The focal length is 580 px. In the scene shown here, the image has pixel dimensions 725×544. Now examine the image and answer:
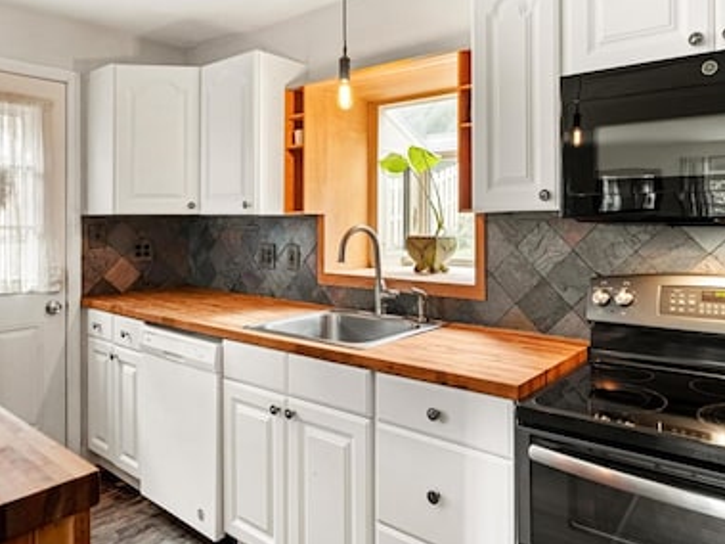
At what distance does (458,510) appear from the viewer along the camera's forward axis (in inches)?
64.4

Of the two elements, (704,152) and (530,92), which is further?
(530,92)

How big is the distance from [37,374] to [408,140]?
220 cm

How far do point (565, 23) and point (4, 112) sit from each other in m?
2.62

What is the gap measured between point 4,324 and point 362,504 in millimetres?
2112

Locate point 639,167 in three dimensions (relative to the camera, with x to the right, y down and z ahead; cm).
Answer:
(75, -28, 150)

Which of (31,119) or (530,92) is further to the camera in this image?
(31,119)

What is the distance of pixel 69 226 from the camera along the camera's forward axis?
123 inches

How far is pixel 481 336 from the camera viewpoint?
2086 mm

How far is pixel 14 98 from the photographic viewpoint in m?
2.88

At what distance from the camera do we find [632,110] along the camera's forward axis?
1506 millimetres

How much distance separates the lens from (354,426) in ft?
6.06

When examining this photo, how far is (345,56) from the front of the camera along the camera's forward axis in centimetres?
239

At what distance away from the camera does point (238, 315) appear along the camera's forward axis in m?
2.57

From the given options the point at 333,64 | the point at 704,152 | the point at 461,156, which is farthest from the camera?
the point at 333,64

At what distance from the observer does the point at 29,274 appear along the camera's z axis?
3000 mm

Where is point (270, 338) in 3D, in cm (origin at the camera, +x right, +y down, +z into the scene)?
(-31, 22, 207)

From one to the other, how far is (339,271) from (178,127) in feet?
3.76

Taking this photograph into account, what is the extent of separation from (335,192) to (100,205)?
127 centimetres

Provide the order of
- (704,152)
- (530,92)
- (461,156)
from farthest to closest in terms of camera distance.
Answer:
(461,156) → (530,92) → (704,152)

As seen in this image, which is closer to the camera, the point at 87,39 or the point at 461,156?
the point at 461,156

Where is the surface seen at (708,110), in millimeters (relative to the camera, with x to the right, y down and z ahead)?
(878, -409, 1391)

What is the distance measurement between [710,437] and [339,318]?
1.65m
